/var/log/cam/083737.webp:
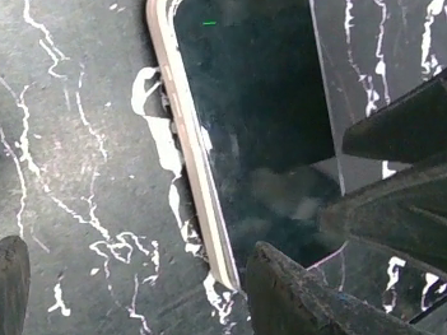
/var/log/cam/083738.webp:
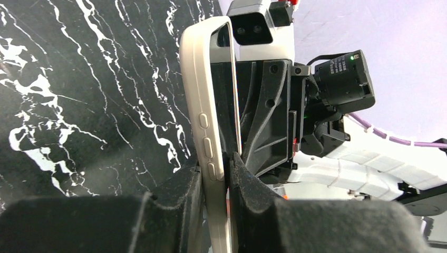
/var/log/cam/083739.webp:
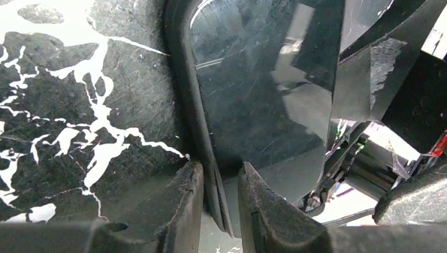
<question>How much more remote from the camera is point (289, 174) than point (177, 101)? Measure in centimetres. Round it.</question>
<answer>About 5 cm.</answer>
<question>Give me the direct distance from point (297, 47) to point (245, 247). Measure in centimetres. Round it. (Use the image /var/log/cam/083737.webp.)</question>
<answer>About 10 cm.</answer>
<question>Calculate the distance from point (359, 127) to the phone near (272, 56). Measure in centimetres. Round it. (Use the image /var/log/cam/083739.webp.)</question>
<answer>About 32 cm.</answer>
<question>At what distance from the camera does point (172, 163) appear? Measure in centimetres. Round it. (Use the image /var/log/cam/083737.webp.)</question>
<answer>About 25 cm.</answer>
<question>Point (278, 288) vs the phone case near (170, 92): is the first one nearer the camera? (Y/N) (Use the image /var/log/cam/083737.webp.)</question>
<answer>Y.</answer>
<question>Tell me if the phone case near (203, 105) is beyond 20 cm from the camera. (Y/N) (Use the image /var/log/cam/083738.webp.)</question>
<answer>N.</answer>
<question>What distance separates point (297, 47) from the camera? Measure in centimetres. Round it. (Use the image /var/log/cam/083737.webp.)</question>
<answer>About 27 cm.</answer>
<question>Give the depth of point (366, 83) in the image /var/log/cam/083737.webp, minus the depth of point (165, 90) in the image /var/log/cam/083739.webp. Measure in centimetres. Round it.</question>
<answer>20 cm.</answer>
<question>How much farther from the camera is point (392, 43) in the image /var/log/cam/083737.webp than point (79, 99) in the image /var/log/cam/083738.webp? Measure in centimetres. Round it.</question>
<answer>8 cm.</answer>
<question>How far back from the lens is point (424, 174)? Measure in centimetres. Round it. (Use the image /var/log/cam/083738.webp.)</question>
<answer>About 35 cm.</answer>
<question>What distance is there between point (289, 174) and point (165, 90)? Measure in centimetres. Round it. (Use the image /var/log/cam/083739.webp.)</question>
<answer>About 9 cm.</answer>
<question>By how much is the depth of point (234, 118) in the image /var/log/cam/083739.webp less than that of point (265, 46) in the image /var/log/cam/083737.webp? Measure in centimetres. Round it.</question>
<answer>13 cm.</answer>
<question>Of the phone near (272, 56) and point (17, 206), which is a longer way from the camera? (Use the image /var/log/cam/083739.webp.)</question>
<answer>The phone near (272, 56).</answer>
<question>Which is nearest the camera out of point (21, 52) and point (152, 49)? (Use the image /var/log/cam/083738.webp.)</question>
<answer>Point (21, 52).</answer>
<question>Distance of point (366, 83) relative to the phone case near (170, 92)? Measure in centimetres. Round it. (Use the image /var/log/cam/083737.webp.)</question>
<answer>About 13 cm.</answer>
